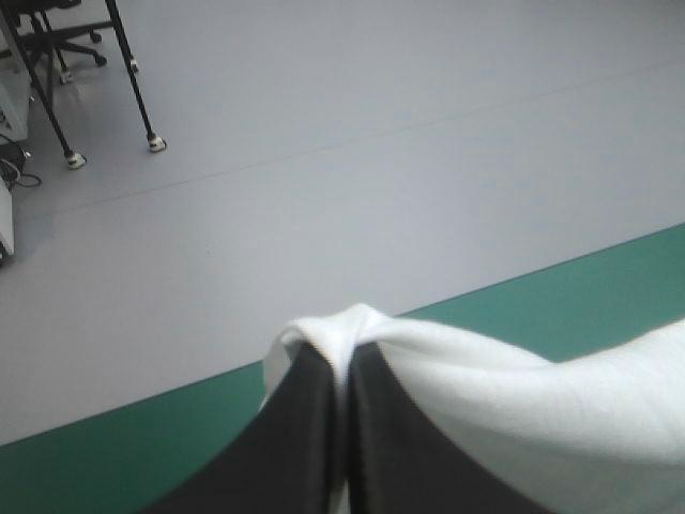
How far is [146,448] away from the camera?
20.81 inches

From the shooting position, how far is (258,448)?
0.240 feet

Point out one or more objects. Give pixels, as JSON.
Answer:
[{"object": "white T-shirt", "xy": [514, 403]}]

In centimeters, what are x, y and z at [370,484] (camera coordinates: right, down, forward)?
(0.4, 3.1, 6.4)

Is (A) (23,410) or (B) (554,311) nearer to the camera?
(B) (554,311)

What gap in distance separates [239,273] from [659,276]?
1.378 meters

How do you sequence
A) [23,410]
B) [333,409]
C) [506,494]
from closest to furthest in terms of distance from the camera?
[506,494]
[333,409]
[23,410]

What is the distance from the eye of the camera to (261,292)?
1.739 metres

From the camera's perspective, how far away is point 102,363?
1.599 m

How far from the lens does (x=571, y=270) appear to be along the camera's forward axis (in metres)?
0.668

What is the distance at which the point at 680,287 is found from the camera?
63.8 cm

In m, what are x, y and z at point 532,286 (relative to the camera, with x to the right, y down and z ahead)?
(0.238, 0.068, 0.652)

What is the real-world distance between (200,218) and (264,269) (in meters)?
0.419

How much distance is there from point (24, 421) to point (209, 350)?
1.714ft

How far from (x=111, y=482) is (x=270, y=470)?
52.7 cm

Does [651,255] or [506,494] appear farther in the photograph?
[651,255]

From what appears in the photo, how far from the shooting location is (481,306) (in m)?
0.633

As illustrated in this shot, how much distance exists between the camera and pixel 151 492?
1.628ft
